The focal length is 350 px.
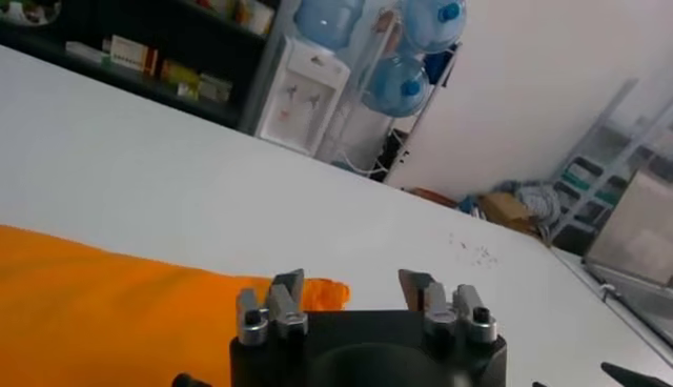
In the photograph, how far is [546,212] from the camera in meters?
2.343

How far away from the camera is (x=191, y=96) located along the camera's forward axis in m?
1.538

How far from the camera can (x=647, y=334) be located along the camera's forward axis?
2.116 ft

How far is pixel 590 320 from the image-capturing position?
1.950 ft

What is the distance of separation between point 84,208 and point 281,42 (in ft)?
4.389

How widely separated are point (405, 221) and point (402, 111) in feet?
3.539

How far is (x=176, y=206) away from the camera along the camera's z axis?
0.371 metres

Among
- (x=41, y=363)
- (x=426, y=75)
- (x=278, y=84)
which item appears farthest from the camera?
(x=426, y=75)

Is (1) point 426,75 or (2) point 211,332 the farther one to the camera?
(1) point 426,75

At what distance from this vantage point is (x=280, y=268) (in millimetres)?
362

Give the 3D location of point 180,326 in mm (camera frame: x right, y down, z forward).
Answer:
(-117, 96, 253)

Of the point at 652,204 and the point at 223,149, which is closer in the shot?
the point at 223,149

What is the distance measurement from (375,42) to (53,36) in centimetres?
136.4

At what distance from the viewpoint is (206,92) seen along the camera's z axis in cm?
164.4

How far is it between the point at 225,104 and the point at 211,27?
1.144ft

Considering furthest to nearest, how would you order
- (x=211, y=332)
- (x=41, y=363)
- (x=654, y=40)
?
(x=654, y=40) → (x=211, y=332) → (x=41, y=363)

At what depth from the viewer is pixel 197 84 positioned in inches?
63.99

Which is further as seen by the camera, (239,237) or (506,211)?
(506,211)

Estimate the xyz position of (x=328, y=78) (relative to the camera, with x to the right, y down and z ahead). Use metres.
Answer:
(-0.048, -0.504, 1.472)

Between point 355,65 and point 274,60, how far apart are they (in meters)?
0.404

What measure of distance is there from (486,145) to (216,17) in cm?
173.8

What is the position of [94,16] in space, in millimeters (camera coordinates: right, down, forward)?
(-1081, -792, 1504)

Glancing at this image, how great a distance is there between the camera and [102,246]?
28.7 cm
